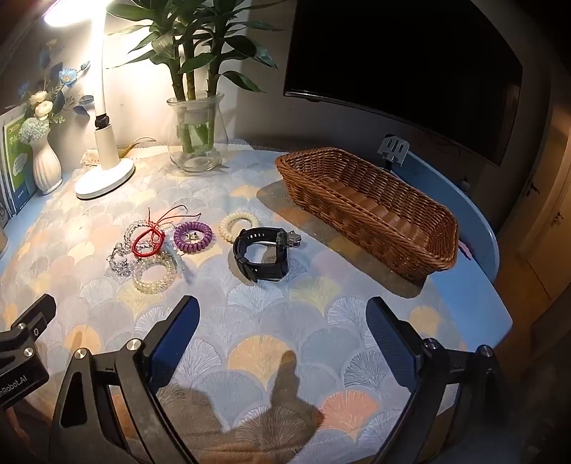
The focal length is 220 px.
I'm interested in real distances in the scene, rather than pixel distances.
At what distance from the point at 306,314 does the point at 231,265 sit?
0.103m

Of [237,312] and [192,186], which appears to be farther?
[192,186]

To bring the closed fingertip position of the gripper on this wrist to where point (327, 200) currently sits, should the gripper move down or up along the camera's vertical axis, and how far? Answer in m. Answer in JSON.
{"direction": "up", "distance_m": 0.083}

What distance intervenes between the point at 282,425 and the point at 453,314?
26.3cm

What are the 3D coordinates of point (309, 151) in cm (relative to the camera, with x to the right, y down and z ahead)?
(4.5, -15.7, 37.5)

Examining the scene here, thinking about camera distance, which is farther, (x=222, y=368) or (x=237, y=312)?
(x=237, y=312)

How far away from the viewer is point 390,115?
0.421 metres

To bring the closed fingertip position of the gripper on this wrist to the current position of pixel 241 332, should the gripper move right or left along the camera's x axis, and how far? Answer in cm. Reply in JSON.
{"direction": "left", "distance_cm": 4.2}

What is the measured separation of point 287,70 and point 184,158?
27.9cm

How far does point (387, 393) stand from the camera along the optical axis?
15.2cm

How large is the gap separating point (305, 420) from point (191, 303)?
0.139m

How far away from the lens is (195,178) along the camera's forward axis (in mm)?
389

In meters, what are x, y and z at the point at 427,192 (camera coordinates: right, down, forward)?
(0.359, -0.115, 0.460)

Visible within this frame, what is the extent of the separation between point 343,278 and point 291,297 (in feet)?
0.232

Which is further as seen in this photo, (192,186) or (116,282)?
(192,186)

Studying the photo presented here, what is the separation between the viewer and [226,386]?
15.0cm

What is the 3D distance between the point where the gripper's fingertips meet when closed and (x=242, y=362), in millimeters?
93

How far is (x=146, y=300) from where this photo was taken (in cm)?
19.7

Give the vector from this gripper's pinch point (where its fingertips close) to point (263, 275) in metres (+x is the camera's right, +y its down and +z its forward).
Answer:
(-0.023, 0.004, 0.102)

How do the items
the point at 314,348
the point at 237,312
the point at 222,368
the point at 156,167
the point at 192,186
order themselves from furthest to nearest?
the point at 156,167 > the point at 192,186 > the point at 237,312 > the point at 314,348 > the point at 222,368

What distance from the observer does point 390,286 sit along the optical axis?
0.253 meters

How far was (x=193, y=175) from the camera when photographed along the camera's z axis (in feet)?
1.303

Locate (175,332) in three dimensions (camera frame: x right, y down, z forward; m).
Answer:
(-0.047, 0.041, 0.080)

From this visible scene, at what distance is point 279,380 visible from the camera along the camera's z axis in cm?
16.1

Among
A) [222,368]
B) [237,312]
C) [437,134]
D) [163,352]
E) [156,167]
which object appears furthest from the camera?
[437,134]

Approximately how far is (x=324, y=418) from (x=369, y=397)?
4.6cm

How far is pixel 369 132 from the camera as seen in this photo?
547 millimetres
